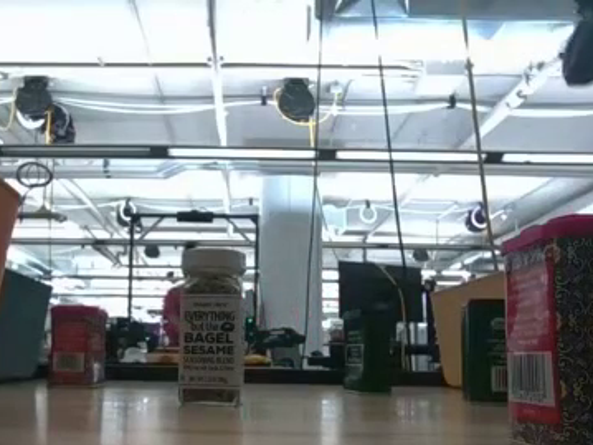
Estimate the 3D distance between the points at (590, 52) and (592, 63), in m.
0.011
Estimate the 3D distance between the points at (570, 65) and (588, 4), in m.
0.047
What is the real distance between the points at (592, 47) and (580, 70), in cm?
2.1
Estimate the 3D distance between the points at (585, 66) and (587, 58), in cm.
0.7
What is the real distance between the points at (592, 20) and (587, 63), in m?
0.037
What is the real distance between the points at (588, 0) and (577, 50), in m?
0.040
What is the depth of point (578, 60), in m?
0.467
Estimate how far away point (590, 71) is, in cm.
47.1
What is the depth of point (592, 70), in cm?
47.0
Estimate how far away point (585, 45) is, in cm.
45.7
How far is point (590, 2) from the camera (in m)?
0.447
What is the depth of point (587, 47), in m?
0.458
